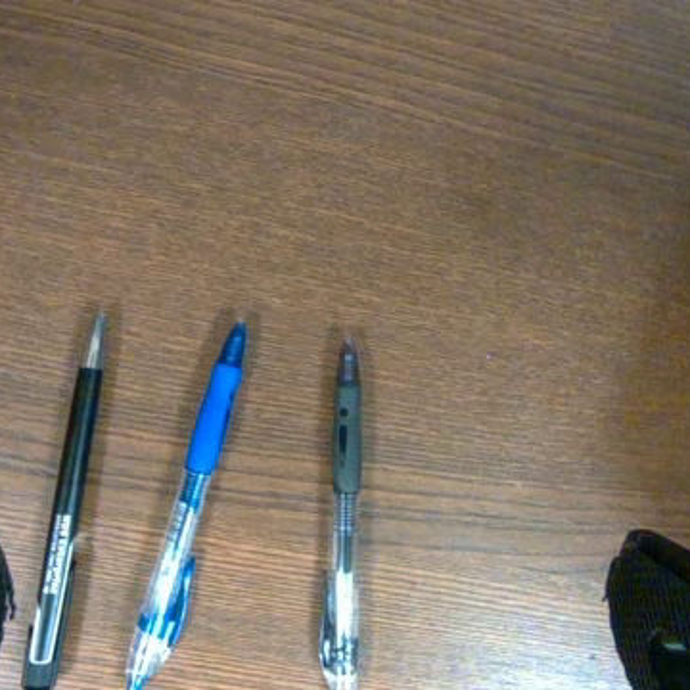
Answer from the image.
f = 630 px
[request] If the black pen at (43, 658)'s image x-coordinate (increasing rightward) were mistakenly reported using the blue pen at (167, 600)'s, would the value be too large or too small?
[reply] too large
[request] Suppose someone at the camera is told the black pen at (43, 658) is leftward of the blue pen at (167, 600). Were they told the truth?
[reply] yes
